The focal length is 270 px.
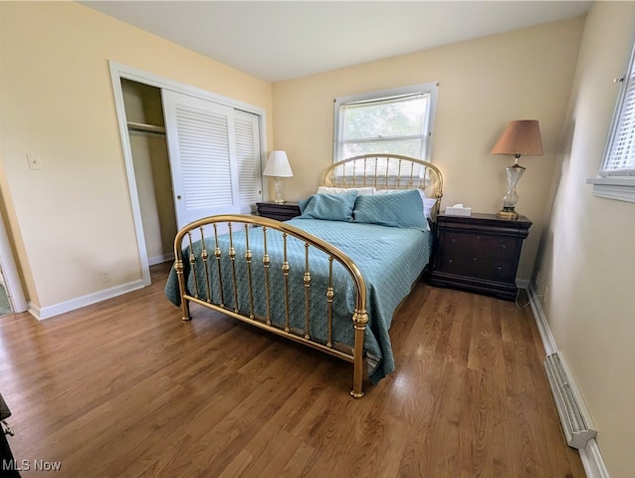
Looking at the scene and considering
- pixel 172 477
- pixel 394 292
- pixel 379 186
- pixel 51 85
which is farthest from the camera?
pixel 379 186

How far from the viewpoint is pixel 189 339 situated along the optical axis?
6.14ft

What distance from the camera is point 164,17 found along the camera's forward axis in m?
2.27

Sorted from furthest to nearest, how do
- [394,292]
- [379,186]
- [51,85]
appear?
[379,186]
[51,85]
[394,292]

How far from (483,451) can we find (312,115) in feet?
12.0

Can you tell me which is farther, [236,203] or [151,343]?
[236,203]

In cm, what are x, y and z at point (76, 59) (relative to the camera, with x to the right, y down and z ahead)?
(-190, -141, 210)

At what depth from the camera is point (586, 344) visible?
1.27m

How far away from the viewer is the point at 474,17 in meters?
2.24

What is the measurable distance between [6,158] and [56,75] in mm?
723

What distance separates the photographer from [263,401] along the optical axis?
1356mm

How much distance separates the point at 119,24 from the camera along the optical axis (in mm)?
2307

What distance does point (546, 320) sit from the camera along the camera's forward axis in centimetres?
194

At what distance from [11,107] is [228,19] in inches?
68.1

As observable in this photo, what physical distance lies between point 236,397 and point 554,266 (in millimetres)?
2351

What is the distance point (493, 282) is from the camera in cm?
251

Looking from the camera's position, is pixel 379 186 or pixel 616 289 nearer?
pixel 616 289

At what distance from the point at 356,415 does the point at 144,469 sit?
895 mm

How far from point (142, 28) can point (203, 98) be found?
748 millimetres

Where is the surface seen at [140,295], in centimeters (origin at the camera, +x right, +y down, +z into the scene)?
(-171, 55, 259)

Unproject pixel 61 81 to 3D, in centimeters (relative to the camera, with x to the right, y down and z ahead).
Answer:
(-197, -121, 205)

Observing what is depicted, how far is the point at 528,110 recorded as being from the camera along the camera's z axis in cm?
249
